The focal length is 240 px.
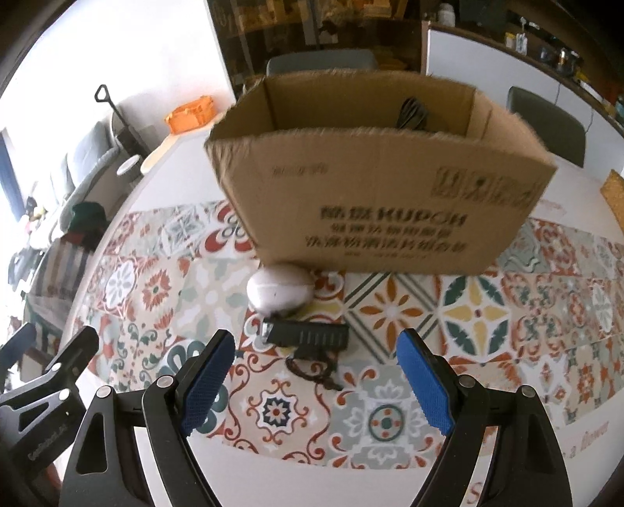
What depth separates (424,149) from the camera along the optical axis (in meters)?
0.105

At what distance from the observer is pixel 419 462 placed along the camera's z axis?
0.135 meters

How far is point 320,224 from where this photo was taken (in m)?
0.172

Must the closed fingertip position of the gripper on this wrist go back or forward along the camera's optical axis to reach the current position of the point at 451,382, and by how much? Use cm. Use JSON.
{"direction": "back", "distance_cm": 6.1}

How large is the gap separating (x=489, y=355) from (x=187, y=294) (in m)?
0.322

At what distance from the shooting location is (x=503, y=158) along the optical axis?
9.4 centimetres

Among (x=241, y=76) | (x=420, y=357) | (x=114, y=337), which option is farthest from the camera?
(x=241, y=76)

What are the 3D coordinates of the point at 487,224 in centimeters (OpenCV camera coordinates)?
(12.7, -3.2, 14.3)

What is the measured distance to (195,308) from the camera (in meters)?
0.236

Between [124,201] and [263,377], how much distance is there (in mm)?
2127

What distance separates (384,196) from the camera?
0.140m

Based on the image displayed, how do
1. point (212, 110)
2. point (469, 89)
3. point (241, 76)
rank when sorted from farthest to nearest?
point (212, 110), point (241, 76), point (469, 89)

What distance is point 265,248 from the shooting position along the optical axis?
209 mm

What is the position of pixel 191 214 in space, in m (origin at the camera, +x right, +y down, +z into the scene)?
(-0.185, -0.081, 0.319)

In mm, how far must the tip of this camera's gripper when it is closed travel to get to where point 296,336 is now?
60

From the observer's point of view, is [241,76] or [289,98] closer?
[289,98]

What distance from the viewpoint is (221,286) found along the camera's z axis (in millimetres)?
246

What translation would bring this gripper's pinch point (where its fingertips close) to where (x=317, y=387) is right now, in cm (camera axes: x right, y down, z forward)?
(0.0, 6.2, 5.4)

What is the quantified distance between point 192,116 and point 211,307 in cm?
138.1

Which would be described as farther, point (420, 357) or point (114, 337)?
point (114, 337)

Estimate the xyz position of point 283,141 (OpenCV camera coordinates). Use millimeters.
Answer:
(-17, -66, 113)

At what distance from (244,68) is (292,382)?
47.98 inches

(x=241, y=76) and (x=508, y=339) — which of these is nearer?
(x=508, y=339)

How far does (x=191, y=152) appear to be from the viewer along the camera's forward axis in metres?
0.440

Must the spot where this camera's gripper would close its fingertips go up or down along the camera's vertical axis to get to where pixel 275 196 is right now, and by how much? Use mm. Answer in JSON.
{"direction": "up", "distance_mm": 84}

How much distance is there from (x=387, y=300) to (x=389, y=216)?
0.091 m

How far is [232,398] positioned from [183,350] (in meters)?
0.075
